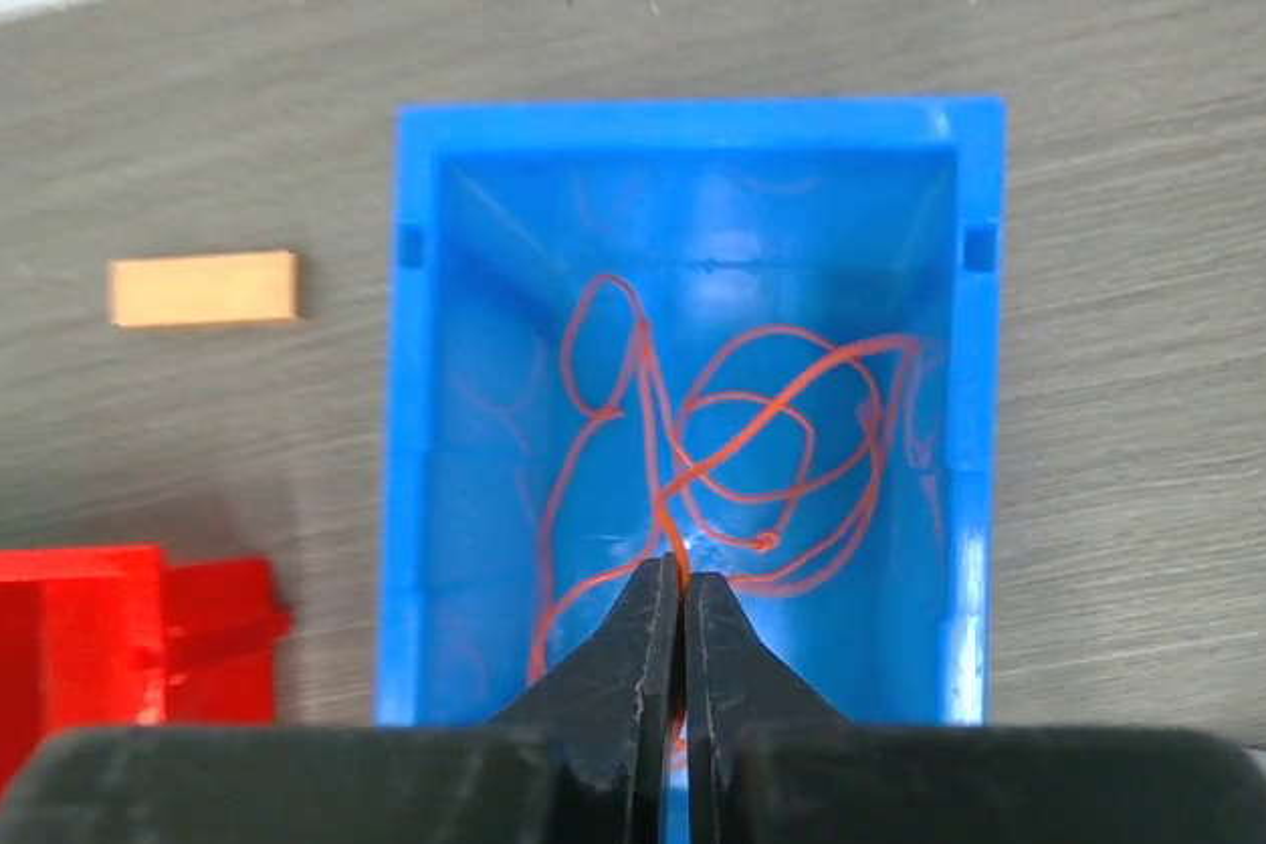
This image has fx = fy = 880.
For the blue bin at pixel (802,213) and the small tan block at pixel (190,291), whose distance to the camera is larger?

small tan block

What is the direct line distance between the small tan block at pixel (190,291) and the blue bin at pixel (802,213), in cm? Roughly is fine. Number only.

24

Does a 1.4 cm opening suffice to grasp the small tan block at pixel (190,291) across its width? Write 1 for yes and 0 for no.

0

